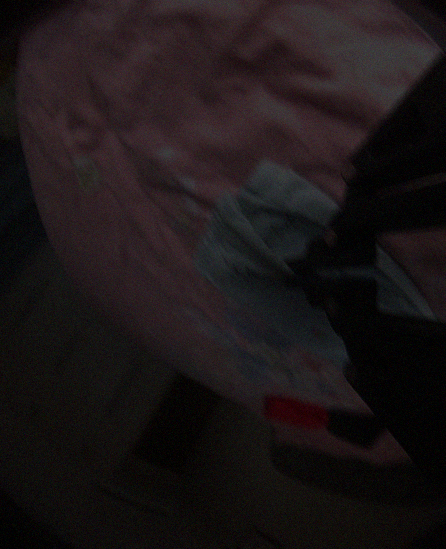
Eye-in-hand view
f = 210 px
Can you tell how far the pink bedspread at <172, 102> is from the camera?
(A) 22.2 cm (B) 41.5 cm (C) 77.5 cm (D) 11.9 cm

(D)

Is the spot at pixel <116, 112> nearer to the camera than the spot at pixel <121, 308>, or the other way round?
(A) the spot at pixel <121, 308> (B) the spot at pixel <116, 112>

(B)

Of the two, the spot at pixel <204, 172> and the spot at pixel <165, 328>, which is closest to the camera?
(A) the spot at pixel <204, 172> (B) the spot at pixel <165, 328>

(A)

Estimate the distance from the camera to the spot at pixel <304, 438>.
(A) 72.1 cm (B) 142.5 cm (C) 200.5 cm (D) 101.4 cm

(D)

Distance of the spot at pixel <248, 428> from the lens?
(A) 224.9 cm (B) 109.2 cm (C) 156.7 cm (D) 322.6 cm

(A)

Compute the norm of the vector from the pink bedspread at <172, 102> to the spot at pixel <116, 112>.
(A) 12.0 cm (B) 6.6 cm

(B)

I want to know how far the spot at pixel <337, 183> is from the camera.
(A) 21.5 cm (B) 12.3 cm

(B)

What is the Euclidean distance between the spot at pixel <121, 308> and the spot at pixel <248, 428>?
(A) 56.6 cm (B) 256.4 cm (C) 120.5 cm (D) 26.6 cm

(B)

